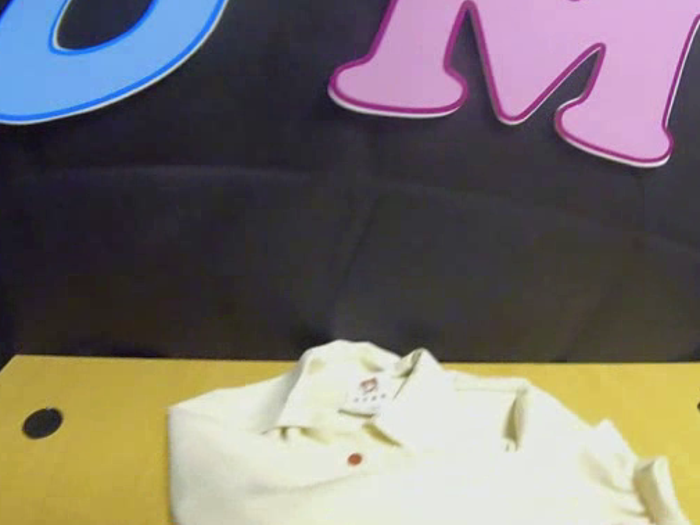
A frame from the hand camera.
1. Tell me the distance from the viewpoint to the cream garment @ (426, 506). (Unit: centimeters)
The camera is 27.4 cm from the cream garment @ (426, 506).
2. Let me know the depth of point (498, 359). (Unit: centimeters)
Close to 52.6 cm.
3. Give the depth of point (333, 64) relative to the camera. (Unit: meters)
0.357 m from the camera.
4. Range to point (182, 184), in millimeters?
Approximately 406 mm.
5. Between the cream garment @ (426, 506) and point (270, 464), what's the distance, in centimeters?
Roughly 13.6 cm in a straight line.
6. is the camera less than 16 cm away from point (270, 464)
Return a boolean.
False
